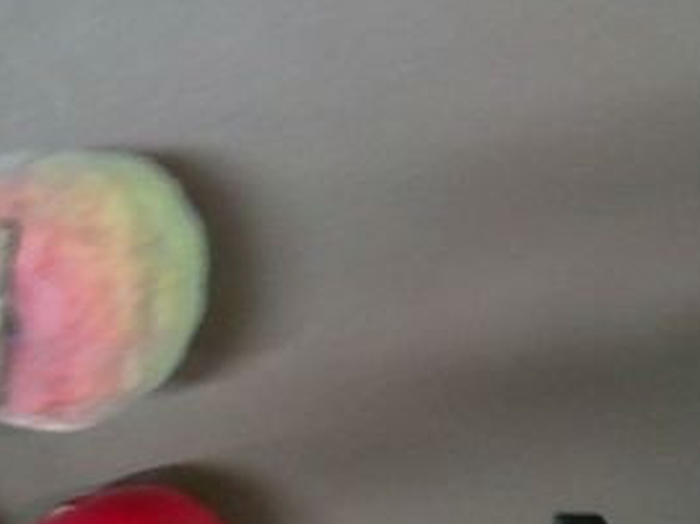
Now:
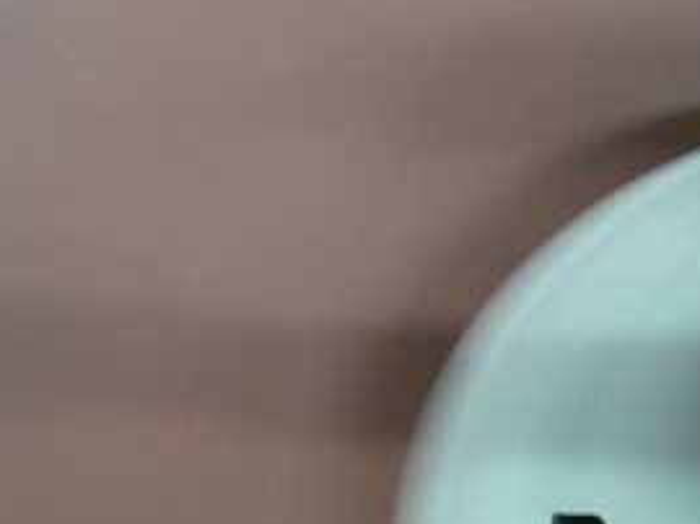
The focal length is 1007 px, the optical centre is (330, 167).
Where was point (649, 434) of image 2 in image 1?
out of view
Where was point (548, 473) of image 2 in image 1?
out of view
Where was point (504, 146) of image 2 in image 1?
out of view
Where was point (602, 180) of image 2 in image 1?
out of view
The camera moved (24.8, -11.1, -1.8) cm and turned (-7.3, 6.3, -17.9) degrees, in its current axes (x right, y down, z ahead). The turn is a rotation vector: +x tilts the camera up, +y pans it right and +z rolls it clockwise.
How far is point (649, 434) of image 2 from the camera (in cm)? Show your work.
Match in image 1: out of view, so can't triangulate
Depth ≈ 27.1 cm
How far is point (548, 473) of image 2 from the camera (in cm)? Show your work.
Match in image 1: out of view, so can't triangulate
Depth ≈ 27.3 cm
